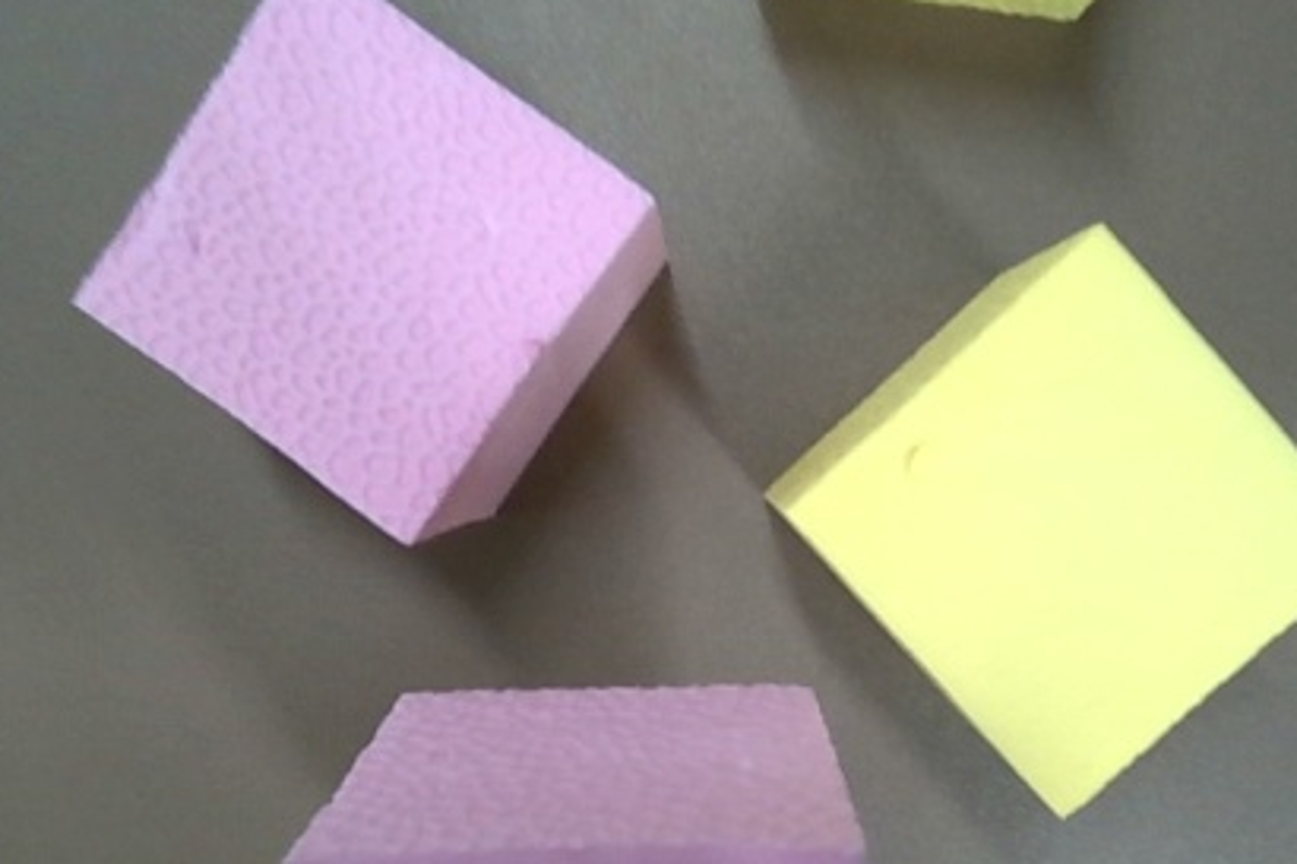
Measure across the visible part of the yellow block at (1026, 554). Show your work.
Actual size ~ 5.9 cm
Endpoints: (913, 654), (1232, 375)
Apparent size = sqrt((1232 - 913)**2 + (654 - 375)**2) = 424 px
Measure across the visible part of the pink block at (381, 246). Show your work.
Actual size ~ 5.8 cm
Endpoints: (252, 425), (498, 87)
Apparent size = sqrt((498 - 252)**2 + (425 - 87)**2) = 418 px
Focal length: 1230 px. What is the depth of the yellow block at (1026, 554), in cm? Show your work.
Depth = focal length * actual size / apparent size = 1230 * 5.9 / 424 = 17.1 cm
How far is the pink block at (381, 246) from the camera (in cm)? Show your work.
Depth = focal length * actual size / apparent size = 1230 * 5.8 / 418 = 17.1 cm
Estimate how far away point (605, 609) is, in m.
0.24
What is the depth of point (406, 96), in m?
0.17
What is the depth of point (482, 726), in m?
0.16
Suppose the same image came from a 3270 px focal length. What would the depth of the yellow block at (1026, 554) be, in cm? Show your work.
Depth = focal length * actual size / apparent size = 3270 * 5.9 / 424 = 45.5 cm
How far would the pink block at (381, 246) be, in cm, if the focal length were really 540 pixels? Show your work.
Depth = focal length * actual size / apparent size = 540 * 5.8 / 418 = 7.5 cm
